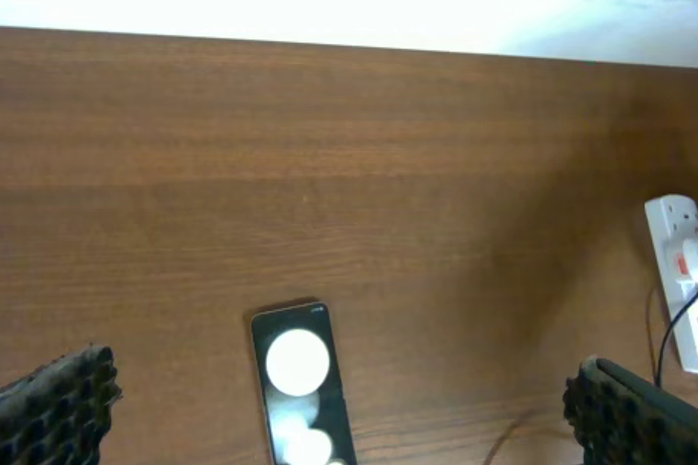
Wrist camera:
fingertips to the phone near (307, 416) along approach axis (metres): 0.232
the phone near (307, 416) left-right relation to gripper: left
